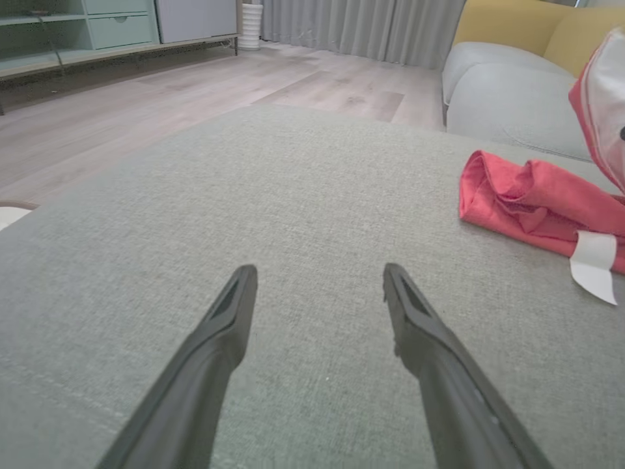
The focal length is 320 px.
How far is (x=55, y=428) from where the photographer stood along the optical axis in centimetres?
12.9

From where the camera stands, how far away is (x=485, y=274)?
0.203 meters

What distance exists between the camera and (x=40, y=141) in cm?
113.2

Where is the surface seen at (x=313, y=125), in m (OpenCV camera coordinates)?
(0.001, -0.138, 0.411)

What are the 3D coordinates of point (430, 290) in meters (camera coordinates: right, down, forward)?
(0.072, 0.034, 0.191)

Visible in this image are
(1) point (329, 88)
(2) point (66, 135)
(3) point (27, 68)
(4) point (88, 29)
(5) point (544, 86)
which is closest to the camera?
(5) point (544, 86)

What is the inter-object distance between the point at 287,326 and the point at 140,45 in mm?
2211

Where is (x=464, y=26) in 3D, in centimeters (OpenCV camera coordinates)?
(111.0, -152.3, 232.8)

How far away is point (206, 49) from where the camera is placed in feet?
9.220

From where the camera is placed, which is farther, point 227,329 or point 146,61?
point 146,61

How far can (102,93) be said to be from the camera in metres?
1.609

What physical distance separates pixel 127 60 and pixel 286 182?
244.7cm

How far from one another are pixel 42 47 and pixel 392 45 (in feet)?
9.523

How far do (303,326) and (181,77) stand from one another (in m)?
2.202

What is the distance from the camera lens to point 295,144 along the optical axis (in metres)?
0.346

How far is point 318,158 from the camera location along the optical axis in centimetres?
31.9

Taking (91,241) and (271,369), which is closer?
(271,369)

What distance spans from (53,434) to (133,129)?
139.5cm

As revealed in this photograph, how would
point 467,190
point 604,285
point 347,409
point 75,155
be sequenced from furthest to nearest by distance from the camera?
1. point 75,155
2. point 467,190
3. point 604,285
4. point 347,409

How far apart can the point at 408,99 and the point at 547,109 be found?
156.6cm

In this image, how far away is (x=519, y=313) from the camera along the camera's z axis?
181mm

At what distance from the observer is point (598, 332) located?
174mm
